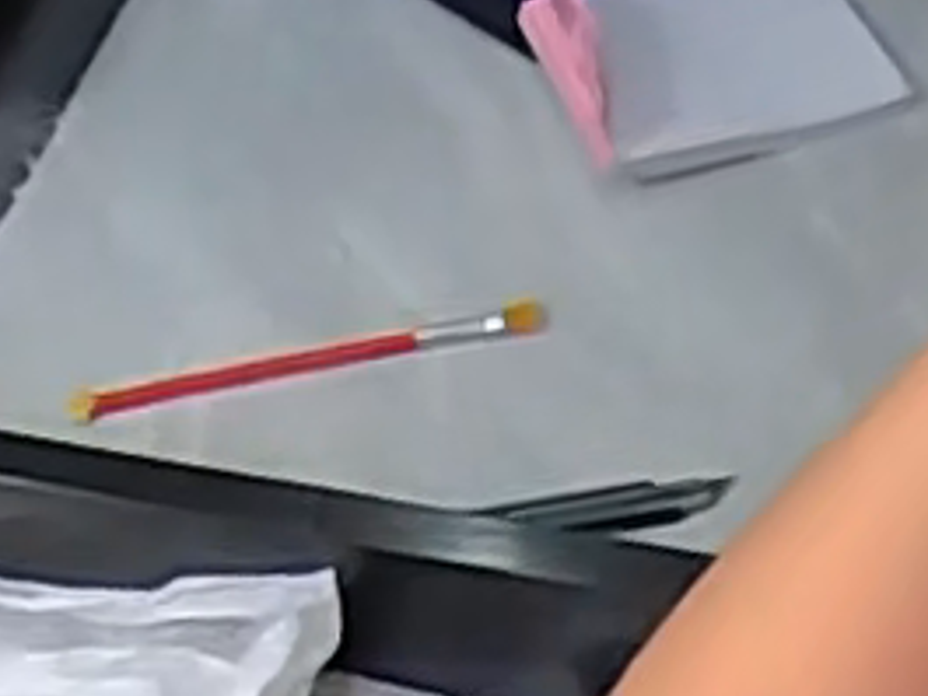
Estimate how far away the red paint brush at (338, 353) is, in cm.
68.8
